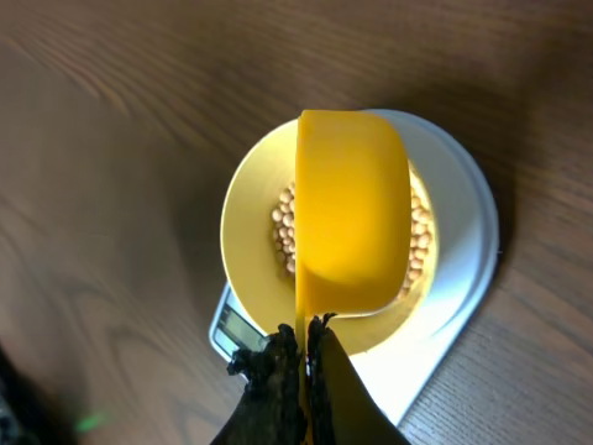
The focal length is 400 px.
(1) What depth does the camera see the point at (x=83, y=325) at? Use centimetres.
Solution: 44.1 centimetres
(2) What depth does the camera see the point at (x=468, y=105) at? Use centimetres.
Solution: 23.8 centimetres
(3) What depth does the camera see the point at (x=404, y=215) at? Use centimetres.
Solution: 11.2 centimetres
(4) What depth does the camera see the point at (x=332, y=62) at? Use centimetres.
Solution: 28.4 centimetres
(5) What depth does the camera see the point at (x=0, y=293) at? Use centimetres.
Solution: 54.4 centimetres
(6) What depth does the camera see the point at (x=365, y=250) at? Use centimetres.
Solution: 10.7 centimetres
